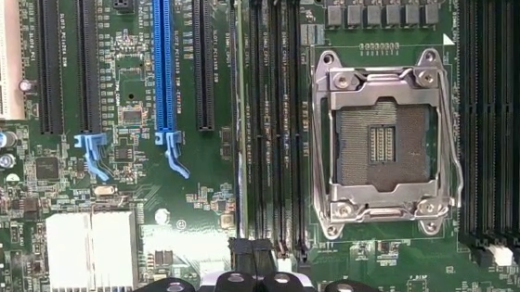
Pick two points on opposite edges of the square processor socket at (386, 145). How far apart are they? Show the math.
True span ≈ 8.3 cm
Opposite edges: (383, 68), (389, 220)
Apparent span = √((389 - 383)² + (220 - 68)²) = 152 px
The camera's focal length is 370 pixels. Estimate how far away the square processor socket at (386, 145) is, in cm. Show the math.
Distance = focal length × true span / apparent span = 370 × 8.3 / 152 = 20.2 cm
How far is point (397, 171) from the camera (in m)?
0.199
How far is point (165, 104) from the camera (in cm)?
19.2
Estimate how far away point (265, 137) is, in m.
0.198
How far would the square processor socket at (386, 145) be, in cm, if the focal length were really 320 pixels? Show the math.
Distance = focal length × true span / apparent span = 320 × 8.3 / 152 = 17.5 cm
